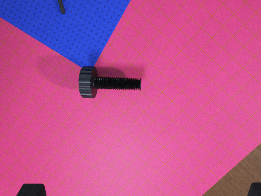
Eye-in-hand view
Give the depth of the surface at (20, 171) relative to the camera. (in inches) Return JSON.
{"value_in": 15.4}
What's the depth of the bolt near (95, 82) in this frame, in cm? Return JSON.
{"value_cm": 31.6}
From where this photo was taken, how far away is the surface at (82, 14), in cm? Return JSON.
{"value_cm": 33.1}
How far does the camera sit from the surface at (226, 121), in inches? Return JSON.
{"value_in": 13.4}
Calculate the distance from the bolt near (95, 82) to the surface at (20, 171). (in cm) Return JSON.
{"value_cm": 22.9}
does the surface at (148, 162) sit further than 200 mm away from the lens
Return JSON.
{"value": true}
